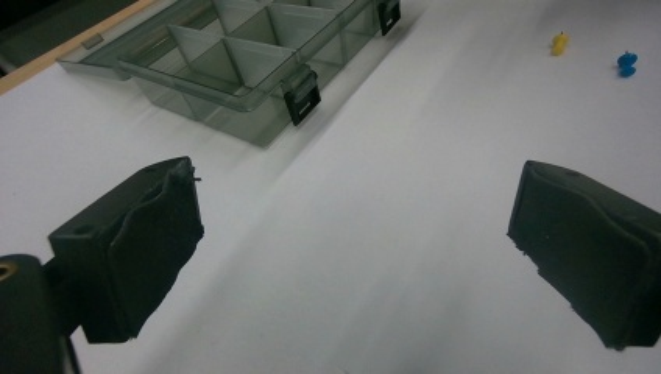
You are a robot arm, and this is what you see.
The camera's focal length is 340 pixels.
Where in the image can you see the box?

(234,63)

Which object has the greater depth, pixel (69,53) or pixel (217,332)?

Pixel (69,53).

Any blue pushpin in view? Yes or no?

Yes

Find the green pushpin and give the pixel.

I'd need a view that shows the green pushpin, and this one doesn't.

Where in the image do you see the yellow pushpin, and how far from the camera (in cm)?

(560,42), 22.7 cm

